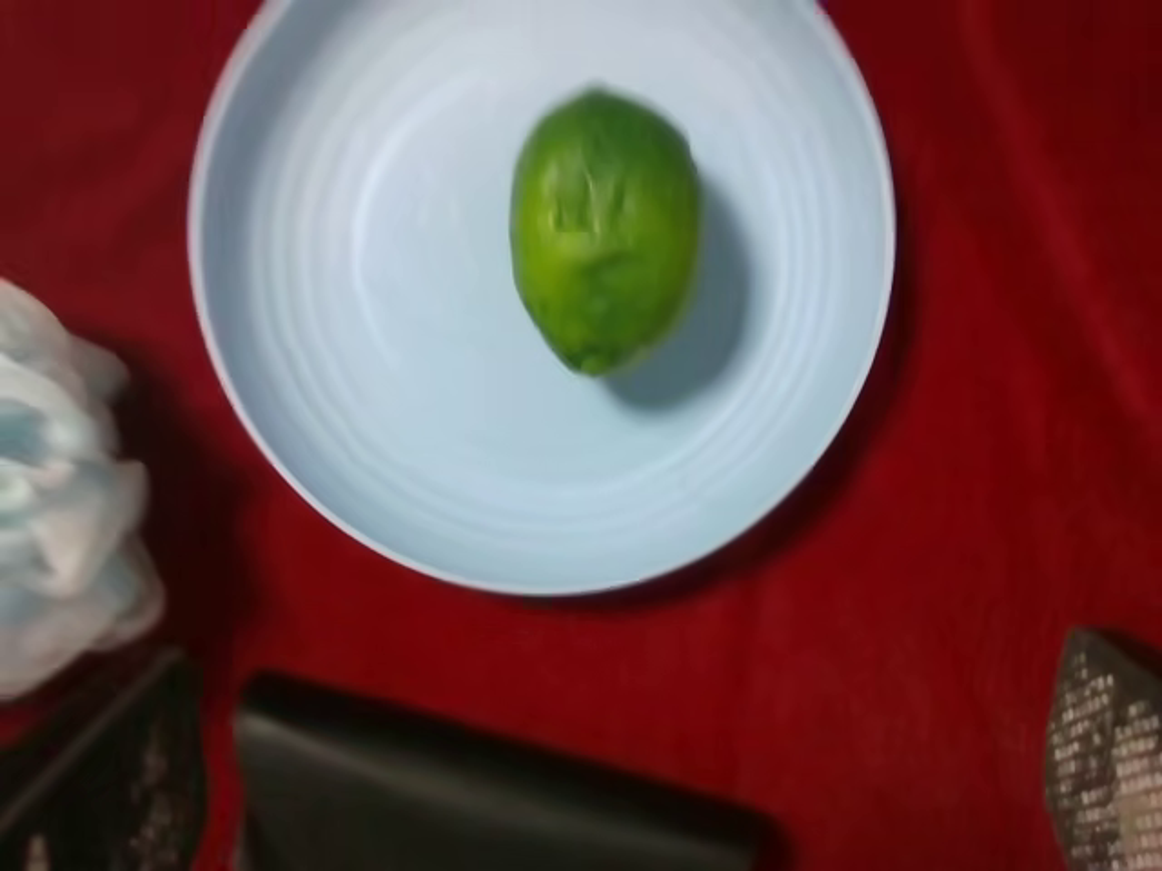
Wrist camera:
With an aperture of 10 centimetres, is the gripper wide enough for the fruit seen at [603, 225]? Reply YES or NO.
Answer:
YES
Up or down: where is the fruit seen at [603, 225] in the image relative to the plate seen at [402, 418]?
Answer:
up
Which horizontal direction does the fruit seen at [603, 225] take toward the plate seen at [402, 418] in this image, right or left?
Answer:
left
